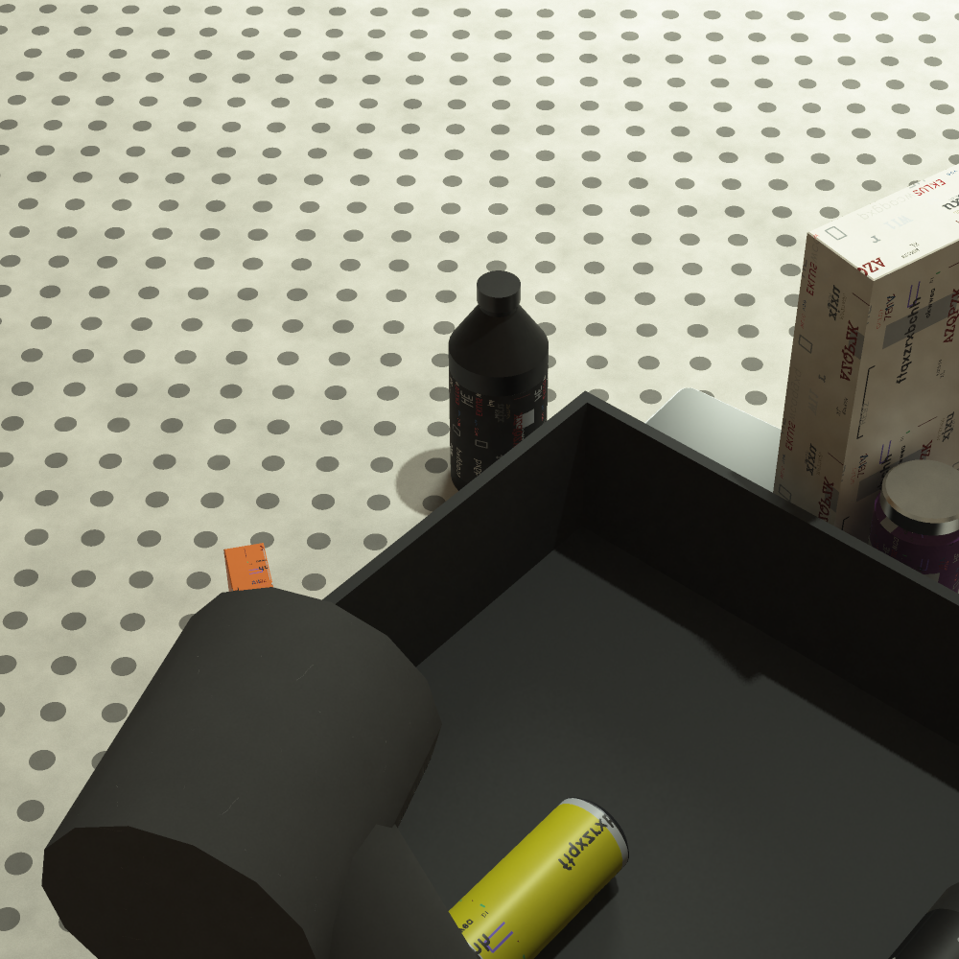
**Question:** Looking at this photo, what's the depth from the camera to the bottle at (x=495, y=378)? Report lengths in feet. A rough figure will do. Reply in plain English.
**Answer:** The distance from the camera to the bottle at (x=495, y=378) is 5ft.

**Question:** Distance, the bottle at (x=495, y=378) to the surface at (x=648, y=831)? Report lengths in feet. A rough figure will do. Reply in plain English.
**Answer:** The Euclidean distance from the bottle at (x=495, y=378) to the surface at (x=648, y=831) measures 1ft.

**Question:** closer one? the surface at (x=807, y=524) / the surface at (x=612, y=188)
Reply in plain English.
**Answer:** Comparing how far the surface at (x=807, y=524) and the surface at (x=612, y=188) are from the camera, the nearer is the surface at (x=807, y=524).

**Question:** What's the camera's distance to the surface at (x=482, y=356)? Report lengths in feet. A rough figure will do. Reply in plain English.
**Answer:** As far as I can tell, the surface at (x=482, y=356) is 5ft from the camera.

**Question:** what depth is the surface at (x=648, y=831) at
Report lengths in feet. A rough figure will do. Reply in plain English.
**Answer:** From the lens, the surface at (x=648, y=831) is about 4ft away.

